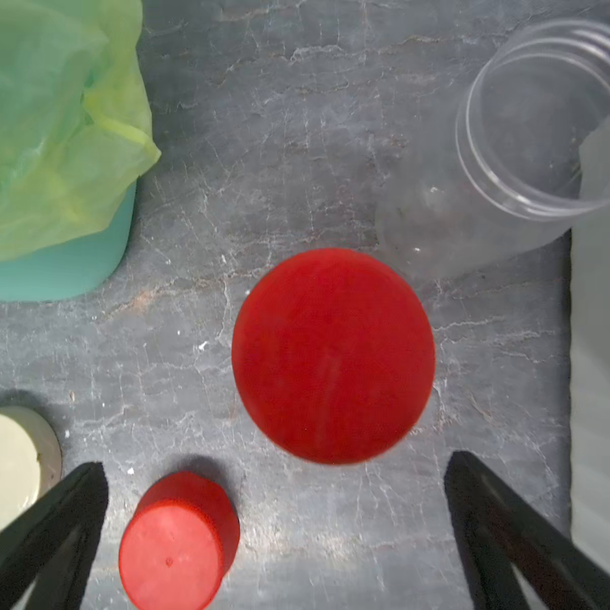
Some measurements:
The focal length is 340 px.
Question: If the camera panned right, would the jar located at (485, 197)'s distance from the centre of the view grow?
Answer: No

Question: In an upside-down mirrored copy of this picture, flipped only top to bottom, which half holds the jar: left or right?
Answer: Right

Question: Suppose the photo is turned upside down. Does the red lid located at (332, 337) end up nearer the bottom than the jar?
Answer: No

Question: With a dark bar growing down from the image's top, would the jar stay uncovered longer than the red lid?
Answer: No

